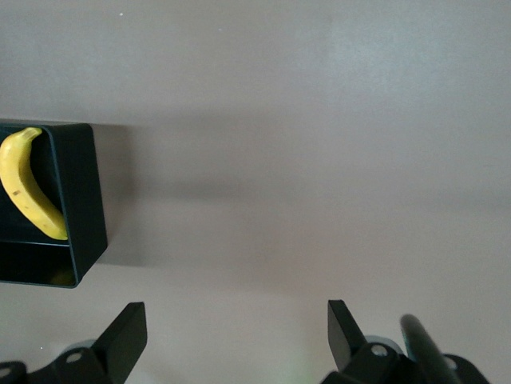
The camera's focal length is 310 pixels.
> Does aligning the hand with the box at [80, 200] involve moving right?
No.
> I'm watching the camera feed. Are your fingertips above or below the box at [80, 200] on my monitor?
Below.
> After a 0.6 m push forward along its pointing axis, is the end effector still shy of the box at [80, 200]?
No.
